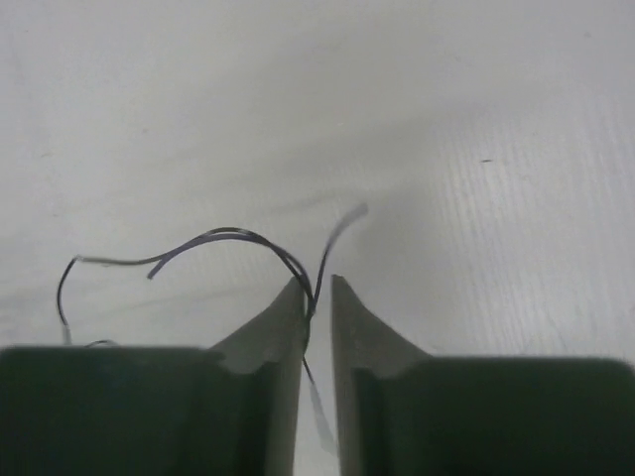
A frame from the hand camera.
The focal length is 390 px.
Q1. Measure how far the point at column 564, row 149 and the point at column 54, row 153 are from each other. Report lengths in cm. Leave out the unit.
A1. 34.8

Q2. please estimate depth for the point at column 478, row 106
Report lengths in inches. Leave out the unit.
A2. 9.0

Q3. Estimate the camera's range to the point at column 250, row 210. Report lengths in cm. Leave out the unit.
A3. 26.3

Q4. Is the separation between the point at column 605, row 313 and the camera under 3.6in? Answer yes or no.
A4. no

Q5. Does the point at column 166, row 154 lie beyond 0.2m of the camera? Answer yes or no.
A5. yes

